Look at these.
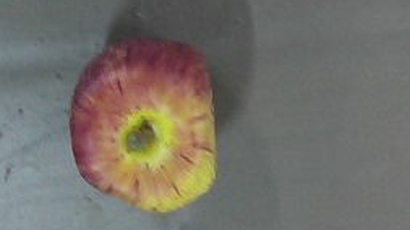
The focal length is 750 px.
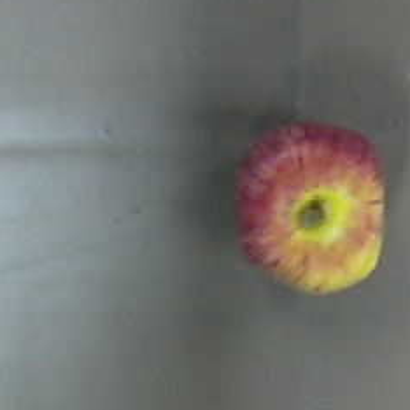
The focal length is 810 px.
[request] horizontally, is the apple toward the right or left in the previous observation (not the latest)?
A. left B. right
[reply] A.
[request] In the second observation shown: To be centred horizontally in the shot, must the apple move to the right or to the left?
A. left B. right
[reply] A.
